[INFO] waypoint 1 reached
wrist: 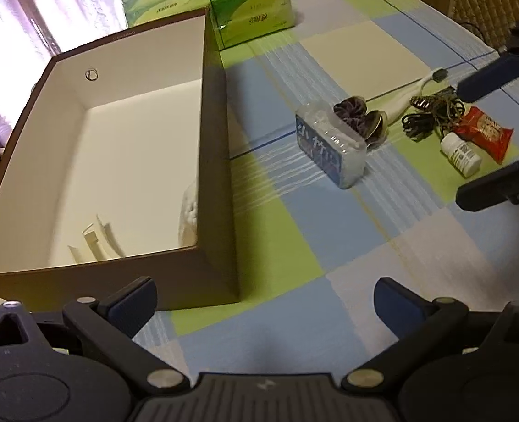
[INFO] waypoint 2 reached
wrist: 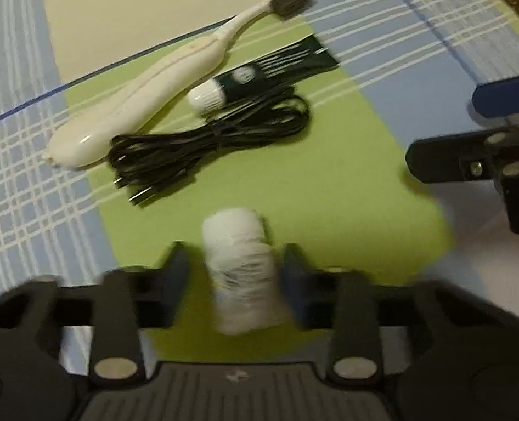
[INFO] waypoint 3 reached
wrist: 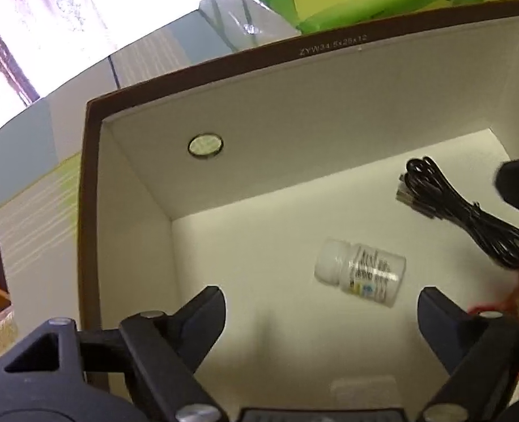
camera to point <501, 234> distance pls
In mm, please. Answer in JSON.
{"answer_mm": 217}
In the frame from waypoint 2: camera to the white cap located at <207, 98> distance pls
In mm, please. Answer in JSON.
{"answer_mm": 191}
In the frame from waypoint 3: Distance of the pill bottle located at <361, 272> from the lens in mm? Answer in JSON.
{"answer_mm": 220}
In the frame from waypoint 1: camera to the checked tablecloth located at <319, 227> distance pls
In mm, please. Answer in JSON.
{"answer_mm": 336}
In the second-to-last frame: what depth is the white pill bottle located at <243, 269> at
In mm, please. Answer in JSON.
{"answer_mm": 141}
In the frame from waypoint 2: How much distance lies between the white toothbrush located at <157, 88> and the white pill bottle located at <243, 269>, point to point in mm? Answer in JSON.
{"answer_mm": 108}
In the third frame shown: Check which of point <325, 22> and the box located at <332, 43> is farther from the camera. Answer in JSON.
{"answer": "point <325, 22>"}
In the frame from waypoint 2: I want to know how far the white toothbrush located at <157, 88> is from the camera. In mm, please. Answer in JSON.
{"answer_mm": 196}
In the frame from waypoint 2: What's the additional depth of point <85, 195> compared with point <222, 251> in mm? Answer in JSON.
{"answer_mm": 38}
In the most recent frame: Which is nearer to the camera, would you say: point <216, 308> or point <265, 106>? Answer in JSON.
{"answer": "point <216, 308>"}
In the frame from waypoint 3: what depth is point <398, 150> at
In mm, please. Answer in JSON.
{"answer_mm": 268}
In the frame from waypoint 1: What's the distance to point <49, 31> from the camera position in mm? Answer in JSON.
{"answer_mm": 1088}
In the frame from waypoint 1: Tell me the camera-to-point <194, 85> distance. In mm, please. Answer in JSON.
{"answer_mm": 473}
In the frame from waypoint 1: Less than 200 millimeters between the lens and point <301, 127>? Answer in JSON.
{"answer": false}
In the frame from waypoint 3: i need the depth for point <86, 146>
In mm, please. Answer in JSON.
{"answer_mm": 181}
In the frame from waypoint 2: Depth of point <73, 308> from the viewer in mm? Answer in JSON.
{"answer_mm": 86}
